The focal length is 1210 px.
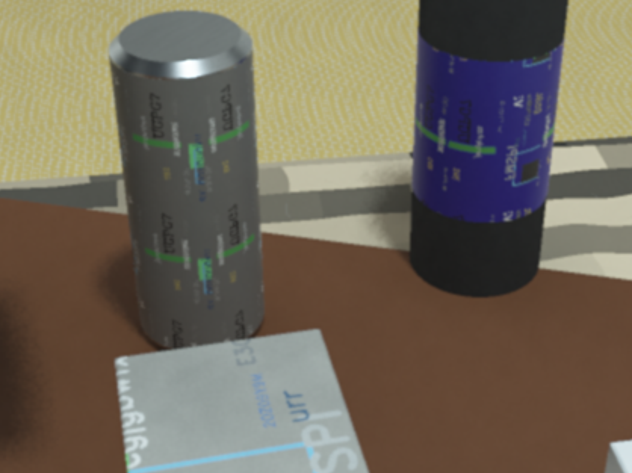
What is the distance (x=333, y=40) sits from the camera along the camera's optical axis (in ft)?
8.22

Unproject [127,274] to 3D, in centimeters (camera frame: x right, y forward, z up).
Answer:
(-8.5, 55.2, -1.7)

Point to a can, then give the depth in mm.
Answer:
(191,176), 451 mm

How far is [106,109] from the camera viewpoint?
7.433 feet

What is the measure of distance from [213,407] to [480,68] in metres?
0.19

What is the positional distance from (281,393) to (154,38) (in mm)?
152

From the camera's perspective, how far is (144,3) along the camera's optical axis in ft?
8.75

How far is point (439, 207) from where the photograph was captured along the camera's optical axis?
1.694 feet

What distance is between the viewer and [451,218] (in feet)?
1.69

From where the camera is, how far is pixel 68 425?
0.47 metres

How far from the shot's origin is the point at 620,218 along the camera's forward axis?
59.0 cm

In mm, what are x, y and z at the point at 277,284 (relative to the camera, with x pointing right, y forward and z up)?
(-17, 544, -22)

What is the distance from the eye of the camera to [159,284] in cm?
48.3
